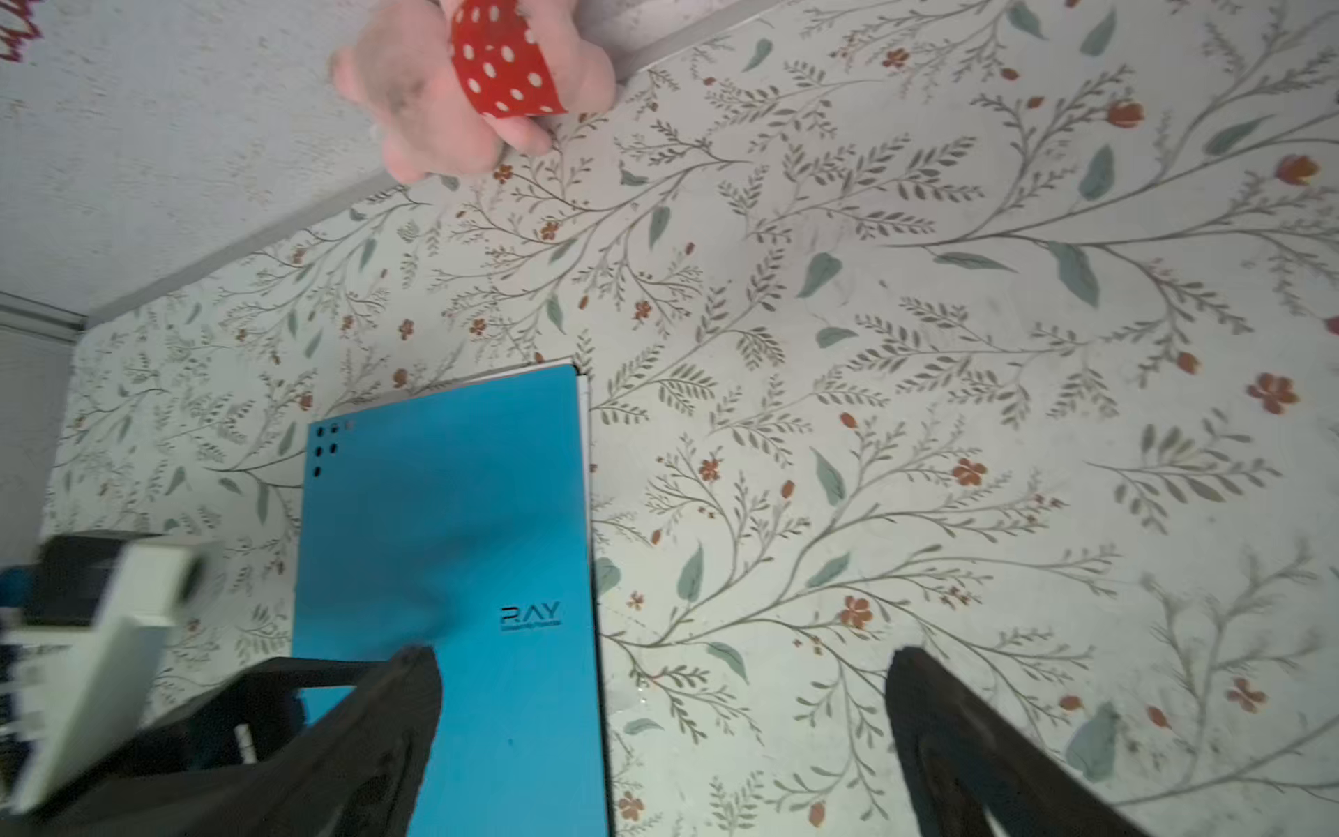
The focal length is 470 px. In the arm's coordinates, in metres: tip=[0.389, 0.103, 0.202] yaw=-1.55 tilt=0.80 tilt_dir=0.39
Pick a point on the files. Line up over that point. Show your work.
Files: pixel (586, 434)
Going straight down, the gripper lands at: (774, 588)
Offset right in the picture ≈ -0.120 m
Offset up in the picture ≈ 0.091 m
Picture right, in the arm's axes = (cos(yaw), sin(yaw)) = (cos(-1.55), sin(-1.55)) = (0.021, -1.000)
Picture up, in the arm's axes = (-sin(yaw), cos(yaw)) = (1.000, 0.021)
Move = offset right × picture right + offset up × picture up = -0.120 × (0.021, -1.000) + 0.091 × (1.000, 0.021) = (0.088, 0.122) m
Goal = tip + move = (0.389, 0.103) + (0.088, 0.122) = (0.477, 0.225) m
Length of the move = √(0.088² + 0.122²) = 0.150 m
Lined up to begin with (within 0.02 m)? 0.150 ≥ 0.02, so no
